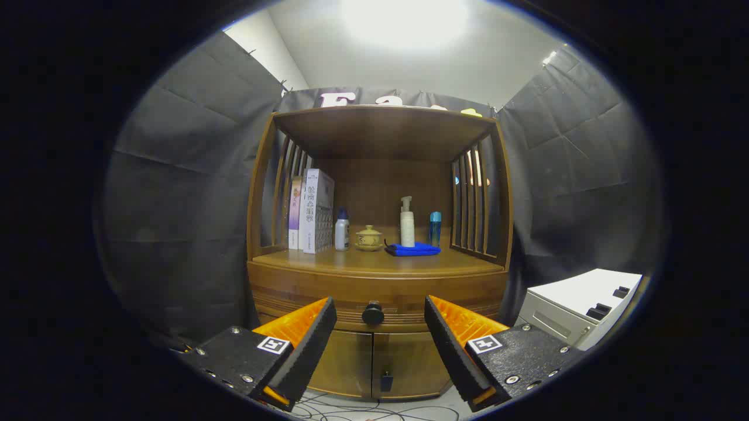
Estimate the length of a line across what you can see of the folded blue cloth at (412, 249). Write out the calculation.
Actual span ≈ 16.2 cm
Edges: (384, 249), (440, 249)
Span in pixels = 440 - 384 = 56 px
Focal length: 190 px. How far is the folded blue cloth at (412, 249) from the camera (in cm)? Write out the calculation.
Depth = focal length * actual span / span in pixels = 190 * 16.2 / 56 = 55.0 cm
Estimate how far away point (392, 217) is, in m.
0.688
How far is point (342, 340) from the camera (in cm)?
32.5
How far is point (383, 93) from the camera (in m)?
1.291
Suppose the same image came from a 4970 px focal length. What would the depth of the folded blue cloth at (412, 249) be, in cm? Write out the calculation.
Depth = focal length * actual span / span in pixels = 4970 * 16.2 / 56 = 1437.8 cm
